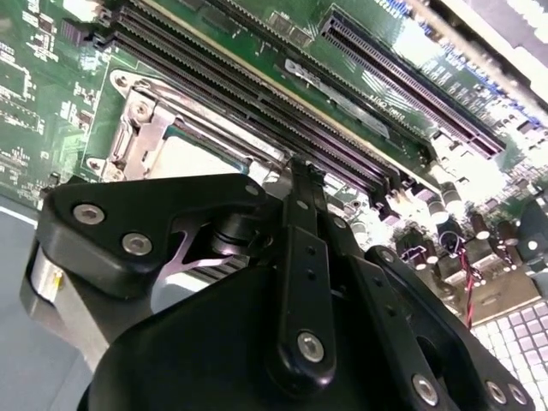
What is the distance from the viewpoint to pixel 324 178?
155 millimetres

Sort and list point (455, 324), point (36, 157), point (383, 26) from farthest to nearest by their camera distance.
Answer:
1. point (36, 157)
2. point (383, 26)
3. point (455, 324)

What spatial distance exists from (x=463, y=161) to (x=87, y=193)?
15.1 centimetres

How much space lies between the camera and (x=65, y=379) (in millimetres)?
172

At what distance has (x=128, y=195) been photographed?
0.274 feet

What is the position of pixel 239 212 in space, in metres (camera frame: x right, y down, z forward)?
(-0.010, 0.003, 0.105)

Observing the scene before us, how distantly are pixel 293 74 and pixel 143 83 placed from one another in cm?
6.8

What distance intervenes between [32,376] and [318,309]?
17.0cm

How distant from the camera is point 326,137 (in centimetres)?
14.9

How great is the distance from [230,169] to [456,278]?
13.8cm

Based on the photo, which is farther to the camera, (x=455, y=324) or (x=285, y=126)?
(x=285, y=126)

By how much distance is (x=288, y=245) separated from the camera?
0.09 m

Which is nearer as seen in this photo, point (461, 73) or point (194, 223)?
point (194, 223)

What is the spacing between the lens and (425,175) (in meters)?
0.13

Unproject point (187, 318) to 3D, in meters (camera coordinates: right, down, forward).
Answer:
(-0.016, 0.022, 0.065)

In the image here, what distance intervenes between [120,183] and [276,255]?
4.4cm

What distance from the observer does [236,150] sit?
15.9 cm

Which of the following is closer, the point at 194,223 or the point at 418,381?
the point at 418,381

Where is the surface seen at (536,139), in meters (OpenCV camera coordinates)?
(0.112, -0.028, 0.143)

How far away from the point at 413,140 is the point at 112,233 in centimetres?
12.3

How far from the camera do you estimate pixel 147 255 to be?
7.1 centimetres

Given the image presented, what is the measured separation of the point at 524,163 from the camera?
151mm

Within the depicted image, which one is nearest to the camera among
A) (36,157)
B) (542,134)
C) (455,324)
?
(455,324)
